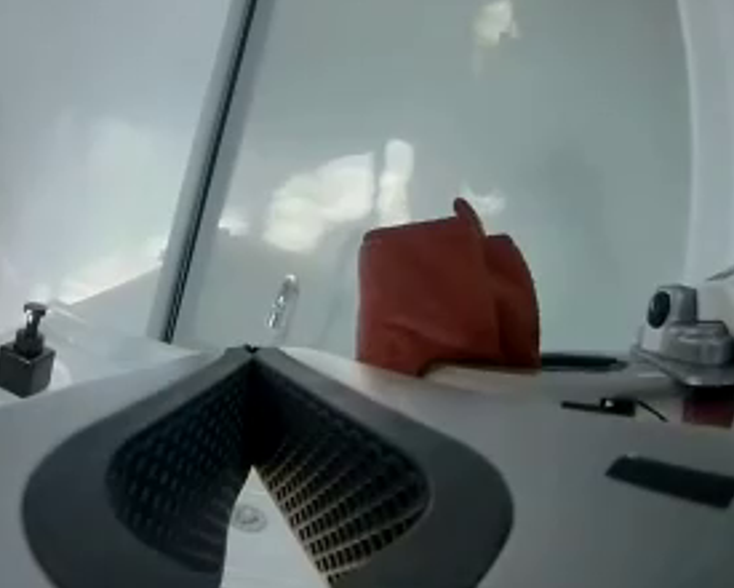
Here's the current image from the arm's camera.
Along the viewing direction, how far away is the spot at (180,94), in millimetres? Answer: I'd estimate 713 mm.
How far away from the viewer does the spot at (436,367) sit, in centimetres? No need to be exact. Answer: Looks like 19 cm.
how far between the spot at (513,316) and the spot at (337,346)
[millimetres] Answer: I get 865 mm.
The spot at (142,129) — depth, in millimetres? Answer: 706 mm or so.
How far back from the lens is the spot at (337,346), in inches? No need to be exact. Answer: About 41 in from the camera.
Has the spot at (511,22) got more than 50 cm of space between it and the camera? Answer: yes
